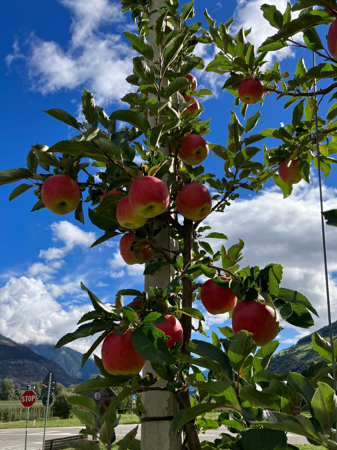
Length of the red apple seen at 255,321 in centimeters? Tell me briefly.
About 9.0 cm, I think.
